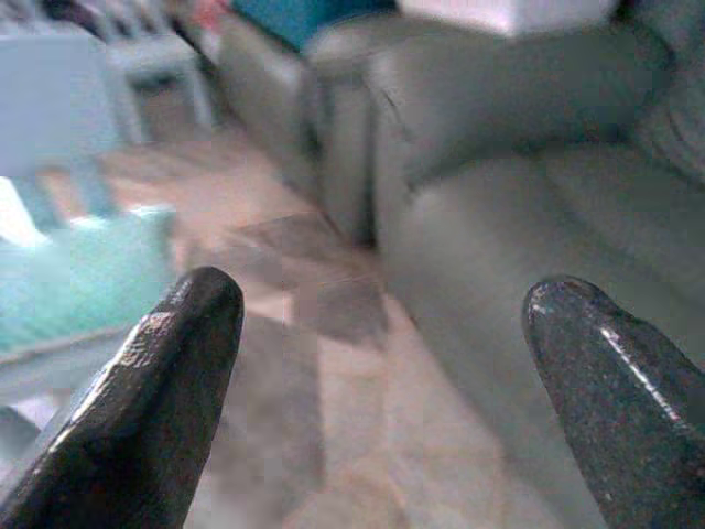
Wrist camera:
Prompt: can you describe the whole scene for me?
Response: it's a blurry view of a room with grey padded seating on the right and pale chairs on the left. the floor between them is a patchwork of beige and grey-brown patches. two dark, shiny gripper fingers poke in from the bottom corners.

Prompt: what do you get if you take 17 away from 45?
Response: it's 28

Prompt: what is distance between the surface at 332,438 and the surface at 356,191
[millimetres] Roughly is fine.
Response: Estimated: 532 millimeters.

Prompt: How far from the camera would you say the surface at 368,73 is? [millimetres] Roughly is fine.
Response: Depth: 809 millimeters.

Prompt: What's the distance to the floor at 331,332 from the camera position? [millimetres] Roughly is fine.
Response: It's about 1042 millimeters away.

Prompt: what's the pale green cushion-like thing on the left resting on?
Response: it's on the seat of a pale chair.

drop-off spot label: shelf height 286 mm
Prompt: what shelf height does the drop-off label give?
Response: the label gives a shelf height of 286 mm.

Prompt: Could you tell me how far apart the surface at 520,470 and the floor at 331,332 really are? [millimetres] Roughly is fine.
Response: Roughly 477 millimeters.

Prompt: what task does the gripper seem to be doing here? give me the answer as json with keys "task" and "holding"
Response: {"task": "unclear, no task is plain to see", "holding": null}

